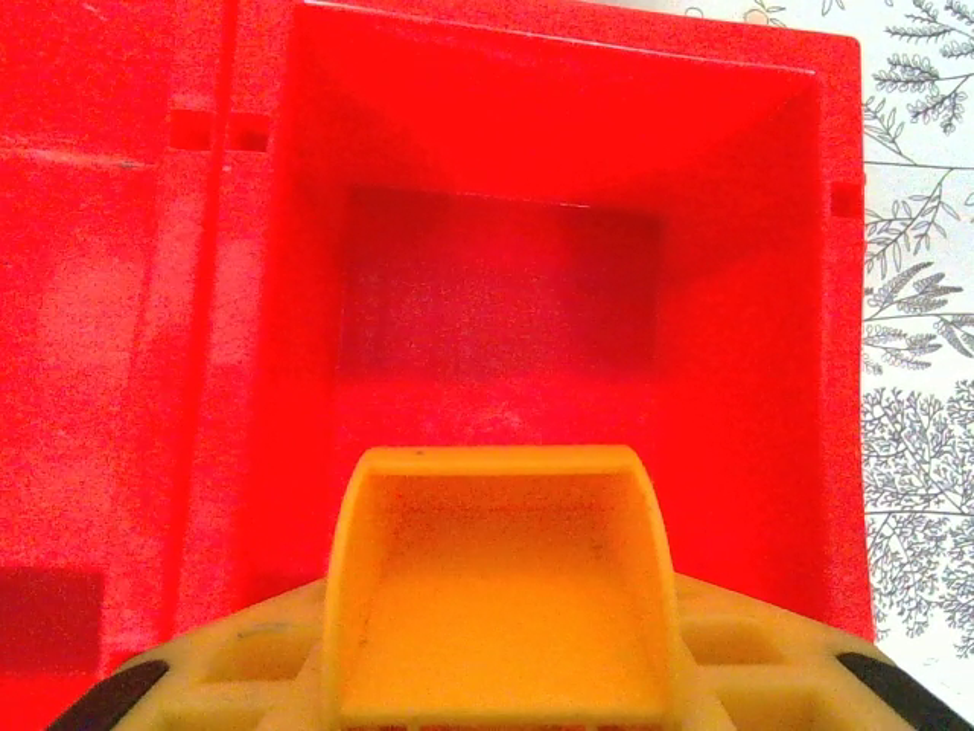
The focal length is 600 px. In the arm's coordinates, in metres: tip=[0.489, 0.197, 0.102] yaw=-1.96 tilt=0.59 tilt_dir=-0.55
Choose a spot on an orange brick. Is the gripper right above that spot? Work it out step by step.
Orange brick: pixel (502, 587)
Where the gripper would land: (499, 591)
Error right in the image ≈ -0.002 m
Error up in the image ≈ 0.006 m
Image right, in the arm's axes = (cos(yaw), sin(yaw)) = (cos(-1.96), sin(-1.96)) = (-0.379, -0.925)
Image up, in the arm's axes = (-sin(yaw), cos(yaw)) = (0.925, -0.379)
Move = error right * image right + error up * image up = -0.002 * (-0.379, -0.925) + 0.006 * (0.925, -0.379) = (0.006, 0.000) m
New position = tip + move = (0.489, 0.197) + (0.006, 0.000) = (0.495, 0.197) m
Distance to move = sqrt(0.006^2 + 0.000^2) = 0.006 m
Lined up (within 0.02 m)? 0.006 < 0.02, so yes
